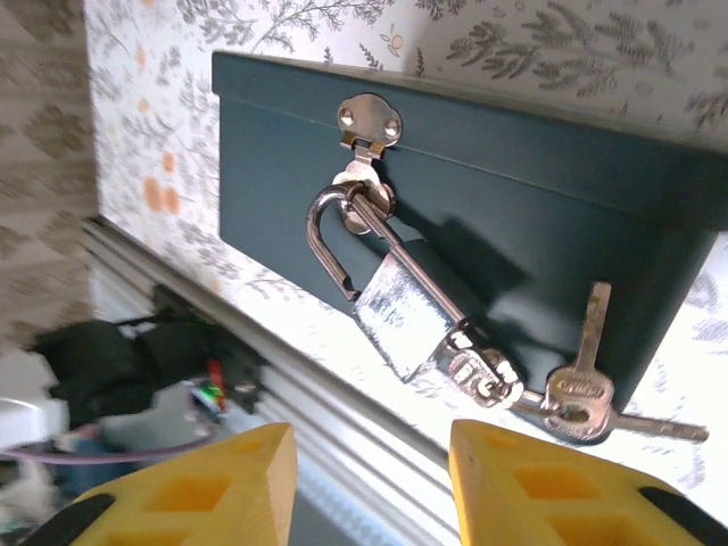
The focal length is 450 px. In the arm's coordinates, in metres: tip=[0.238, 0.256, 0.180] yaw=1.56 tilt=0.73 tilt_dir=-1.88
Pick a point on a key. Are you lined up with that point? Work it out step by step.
Key: pixel (485, 377)
Where the gripper would land if lowered vertically: (452, 383)
Gap right in the image ≈ 0.009 m
Gap up in the image ≈ 0.004 m
Image right, in the arm's axes = (cos(yaw), sin(yaw)) = (cos(1.56), sin(1.56)) = (0.011, 1.000)
Image up, in the arm's axes = (-sin(yaw), cos(yaw)) = (-1.000, 0.011)
Move = gap right * image right + gap up * image up = 0.009 * (0.011, 1.000) + 0.004 * (-1.000, 0.011) = (-0.004, 0.009) m
New position = tip + move = (0.238, 0.256) + (-0.004, 0.009) = (0.234, 0.265) m
Length of the move = sqrt((-0.004)^2 + 0.009^2) = 0.010 m
Lined up (within 0.02 m)? 0.010 < 0.02, so yes
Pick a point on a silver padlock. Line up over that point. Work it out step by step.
Silver padlock: pixel (406, 313)
Where the gripper would land if lowered vertically: (452, 383)
Gap right in the image ≈ -0.009 m
Gap up in the image ≈ 0.020 m
Image right, in the arm's axes = (cos(yaw), sin(yaw)) = (cos(1.56), sin(1.56)) = (0.011, 1.000)
Image up, in the arm's axes = (-sin(yaw), cos(yaw)) = (-1.000, 0.011)
Move = gap right * image right + gap up * image up = -0.009 * (0.011, 1.000) + 0.020 * (-1.000, 0.011) = (-0.020, -0.009) m
New position = tip + move = (0.238, 0.256) + (-0.020, -0.009) = (0.218, 0.247) m
Length of the move = sqrt((-0.020)^2 + (-0.009)^2) = 0.022 m
Lined up before moving (within 0.02 m)? 0.022 >= 0.02, so no
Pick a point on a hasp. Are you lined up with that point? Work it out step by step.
Hasp: pixel (365, 122)
Where the gripper would land if lowered vertically: (452, 383)
Gap right in the image ≈ -0.032 m
Gap up in the image ≈ 0.069 m
Image right, in the arm's axes = (cos(yaw), sin(yaw)) = (cos(1.56), sin(1.56)) = (0.011, 1.000)
Image up, in the arm's axes = (-sin(yaw), cos(yaw)) = (-1.000, 0.011)
Move = gap right * image right + gap up * image up = -0.032 * (0.011, 1.000) + 0.069 * (-1.000, 0.011) = (-0.069, -0.031) m
New position = tip + move = (0.238, 0.256) + (-0.069, -0.031) = (0.169, 0.225) m
Length of the move = sqrt((-0.069)^2 + (-0.031)^2) = 0.076 m
Lined up (within 0.02 m)? 0.076 >= 0.02, so no
